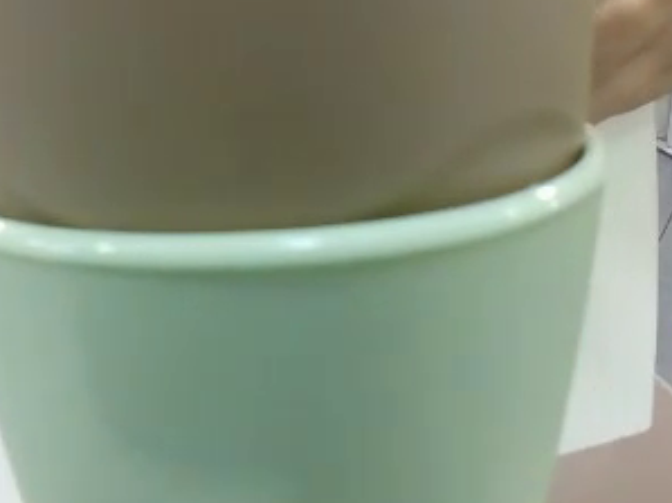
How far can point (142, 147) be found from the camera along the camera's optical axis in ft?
0.21

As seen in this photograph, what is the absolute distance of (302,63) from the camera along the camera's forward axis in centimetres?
6.2

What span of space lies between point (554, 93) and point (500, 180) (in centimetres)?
1.0

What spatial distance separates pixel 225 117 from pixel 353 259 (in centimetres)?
1.5

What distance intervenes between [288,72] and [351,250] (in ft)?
0.05

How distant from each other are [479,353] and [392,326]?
0.034 feet

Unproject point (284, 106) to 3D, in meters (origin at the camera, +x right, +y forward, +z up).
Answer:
(-0.004, 0.063, 0.011)

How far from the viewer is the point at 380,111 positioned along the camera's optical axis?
0.06 meters

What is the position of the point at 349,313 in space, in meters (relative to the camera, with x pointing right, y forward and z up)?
(0.001, 0.068, -0.005)

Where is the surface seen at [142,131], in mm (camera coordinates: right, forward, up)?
(-15, 63, 10)

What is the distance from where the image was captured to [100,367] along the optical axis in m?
0.07

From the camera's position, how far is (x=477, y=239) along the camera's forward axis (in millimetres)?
68

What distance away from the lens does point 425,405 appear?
7.4cm

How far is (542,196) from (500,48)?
0.01m

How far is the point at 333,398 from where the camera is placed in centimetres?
7.0

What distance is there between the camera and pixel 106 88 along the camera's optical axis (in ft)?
0.20

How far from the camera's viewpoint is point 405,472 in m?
0.08
